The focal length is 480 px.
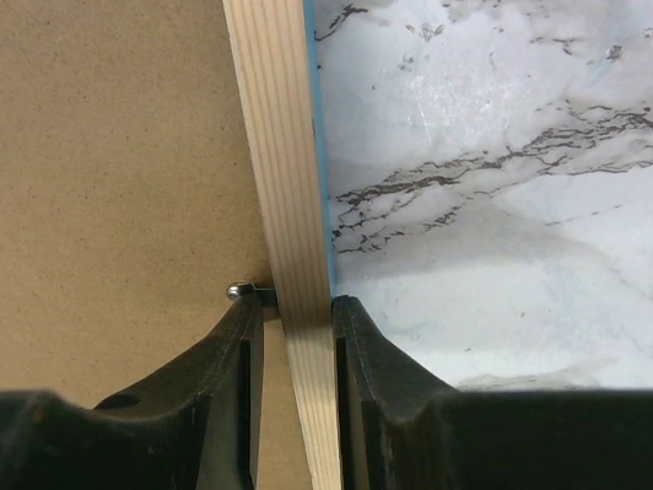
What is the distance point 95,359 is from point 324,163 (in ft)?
0.40

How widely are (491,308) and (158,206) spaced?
0.11 metres

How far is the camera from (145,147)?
130 mm

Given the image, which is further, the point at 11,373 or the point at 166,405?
the point at 11,373

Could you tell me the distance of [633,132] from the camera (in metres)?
0.13

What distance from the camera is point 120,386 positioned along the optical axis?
0.19 m

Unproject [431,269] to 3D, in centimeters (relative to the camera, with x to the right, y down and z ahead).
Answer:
(3.4, 0.8, 15.6)

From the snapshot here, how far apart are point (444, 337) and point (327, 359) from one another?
45mm

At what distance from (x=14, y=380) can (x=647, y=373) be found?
0.824ft

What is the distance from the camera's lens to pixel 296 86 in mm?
111

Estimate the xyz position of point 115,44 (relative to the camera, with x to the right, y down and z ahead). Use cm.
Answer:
(-5.1, -4.8, 11.4)

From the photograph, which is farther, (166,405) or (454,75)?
(454,75)

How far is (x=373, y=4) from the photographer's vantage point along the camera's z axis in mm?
111

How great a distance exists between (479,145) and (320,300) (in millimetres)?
63

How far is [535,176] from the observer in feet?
0.45

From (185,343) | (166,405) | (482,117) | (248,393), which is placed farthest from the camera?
(185,343)

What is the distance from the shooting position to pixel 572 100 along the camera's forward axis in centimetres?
12.3

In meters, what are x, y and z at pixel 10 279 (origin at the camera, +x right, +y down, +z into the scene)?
(-0.107, 0.012, 0.160)

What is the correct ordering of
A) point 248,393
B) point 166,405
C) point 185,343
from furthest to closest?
point 185,343 → point 248,393 → point 166,405

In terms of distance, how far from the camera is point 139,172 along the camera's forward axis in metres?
0.14

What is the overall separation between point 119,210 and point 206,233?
0.03 meters

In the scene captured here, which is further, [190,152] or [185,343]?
[185,343]

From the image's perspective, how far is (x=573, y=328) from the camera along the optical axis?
170mm
